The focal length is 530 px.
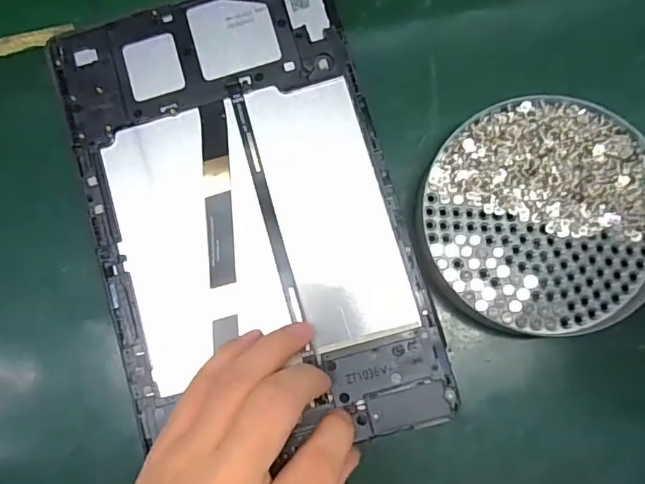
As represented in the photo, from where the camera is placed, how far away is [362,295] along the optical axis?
0.26 metres

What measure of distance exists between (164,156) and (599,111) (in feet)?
0.69

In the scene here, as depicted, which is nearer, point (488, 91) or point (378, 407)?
point (378, 407)

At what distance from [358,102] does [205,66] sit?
0.08 m

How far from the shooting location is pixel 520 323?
0.27 metres

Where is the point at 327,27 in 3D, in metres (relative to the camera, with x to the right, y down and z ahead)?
(0.002, -0.110, 0.281)

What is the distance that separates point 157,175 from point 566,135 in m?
0.20

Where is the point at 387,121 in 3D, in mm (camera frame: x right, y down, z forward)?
(33, -63, 293)

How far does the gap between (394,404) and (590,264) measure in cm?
11.6

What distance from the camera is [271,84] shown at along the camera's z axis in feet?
0.91

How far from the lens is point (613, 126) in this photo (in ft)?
0.90

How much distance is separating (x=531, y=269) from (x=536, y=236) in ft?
0.05

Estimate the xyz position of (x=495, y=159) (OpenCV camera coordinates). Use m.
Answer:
(0.083, -0.040, 0.275)

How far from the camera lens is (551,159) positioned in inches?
10.82

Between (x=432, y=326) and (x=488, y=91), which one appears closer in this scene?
(x=432, y=326)

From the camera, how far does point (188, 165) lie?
0.873 feet

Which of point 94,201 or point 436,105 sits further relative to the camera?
point 436,105

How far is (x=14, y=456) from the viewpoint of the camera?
25.7cm

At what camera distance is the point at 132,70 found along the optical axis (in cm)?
27.5

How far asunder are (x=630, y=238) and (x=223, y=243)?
0.20 m

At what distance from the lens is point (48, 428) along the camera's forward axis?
0.26m
